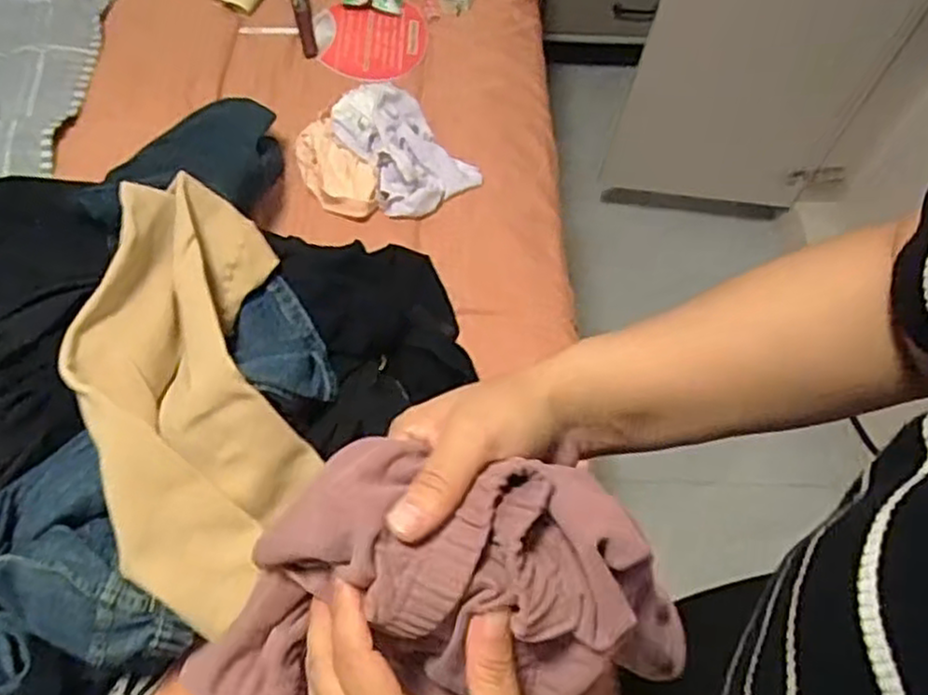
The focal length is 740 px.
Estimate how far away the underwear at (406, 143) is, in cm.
109.2
